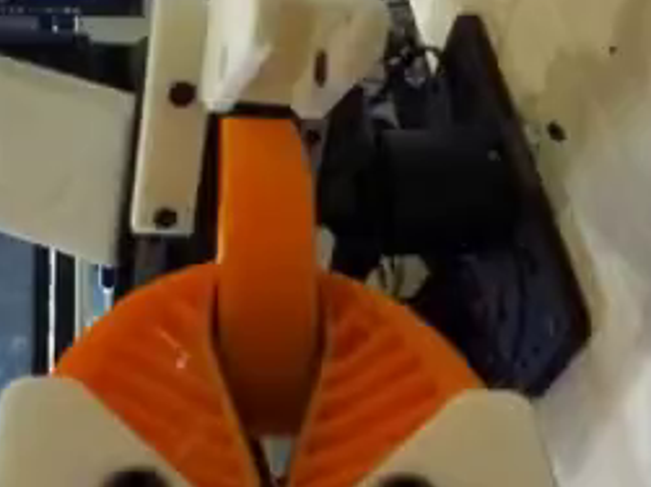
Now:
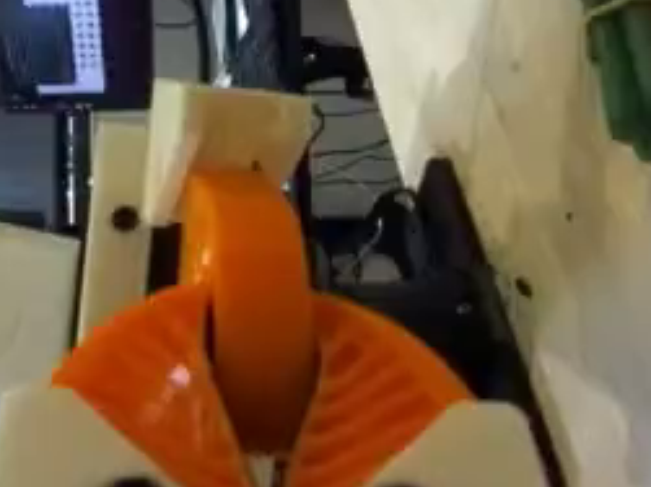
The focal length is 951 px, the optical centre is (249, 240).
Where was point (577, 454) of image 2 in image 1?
[604, 289]
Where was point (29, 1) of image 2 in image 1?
out of view
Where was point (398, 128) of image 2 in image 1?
out of view
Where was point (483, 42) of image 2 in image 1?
out of view
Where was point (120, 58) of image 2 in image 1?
out of view
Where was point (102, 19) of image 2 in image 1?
out of view
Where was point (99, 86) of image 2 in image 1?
out of view
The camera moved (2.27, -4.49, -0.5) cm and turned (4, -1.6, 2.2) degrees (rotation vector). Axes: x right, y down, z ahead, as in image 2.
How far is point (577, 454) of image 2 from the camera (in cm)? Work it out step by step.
In image 1: (604, 289)
Lens distortion: small
Without the rotation = (604, 289) rotated by (-4, 1.6, -2.2) degrees = (640, 342)
Shift in y = 342 − 454 = -112 px
Pixels from centre = 342 − 240 = 102 px
Depth = (focal length × move down − pixels from centre × move ahead) / shift = (951 × (-4.49) − 102 × (-0.5)) / (-112) = (-4269.99 − (-51)) / (-112) = -4218.99 / (-112) = 37.7 cm
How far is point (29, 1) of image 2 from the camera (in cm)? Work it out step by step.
In image 1: out of view, so can't triangulate
Depth by eye ≈ 205.8 cm
